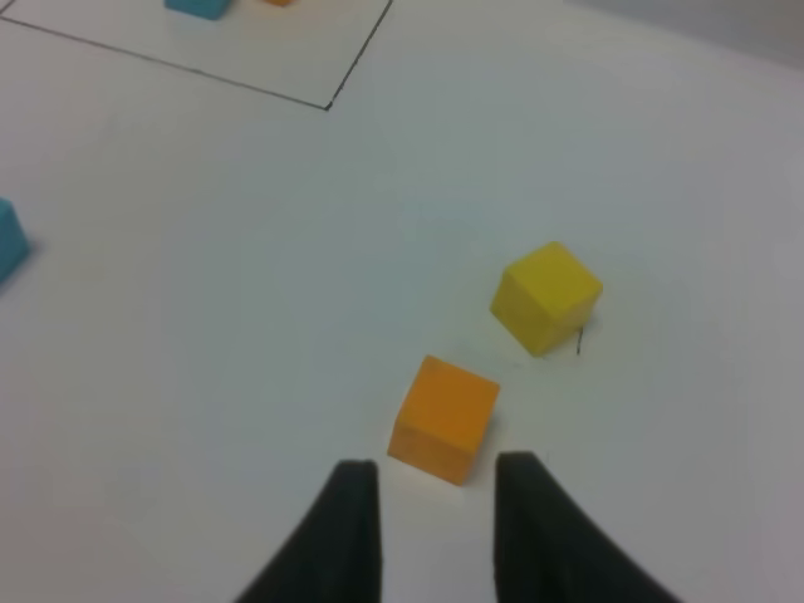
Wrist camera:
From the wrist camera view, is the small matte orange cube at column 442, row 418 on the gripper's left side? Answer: Nope.
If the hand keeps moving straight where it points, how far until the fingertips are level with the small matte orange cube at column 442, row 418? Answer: Around 8.3 inches.
